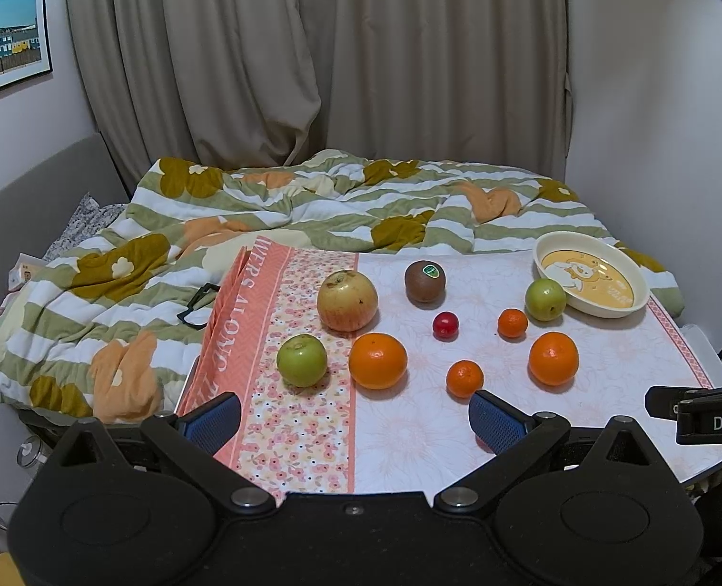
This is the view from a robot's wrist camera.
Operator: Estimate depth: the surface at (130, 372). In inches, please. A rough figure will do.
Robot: 25 inches.
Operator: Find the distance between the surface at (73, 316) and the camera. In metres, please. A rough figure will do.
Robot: 0.69 metres.
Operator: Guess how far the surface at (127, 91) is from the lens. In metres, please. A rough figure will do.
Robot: 1.15 metres.
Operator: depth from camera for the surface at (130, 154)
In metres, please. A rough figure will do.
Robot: 1.33 metres.
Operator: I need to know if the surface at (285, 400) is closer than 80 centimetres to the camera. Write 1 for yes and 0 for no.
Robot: 1
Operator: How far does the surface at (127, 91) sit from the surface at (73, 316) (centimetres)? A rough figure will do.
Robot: 112 centimetres.
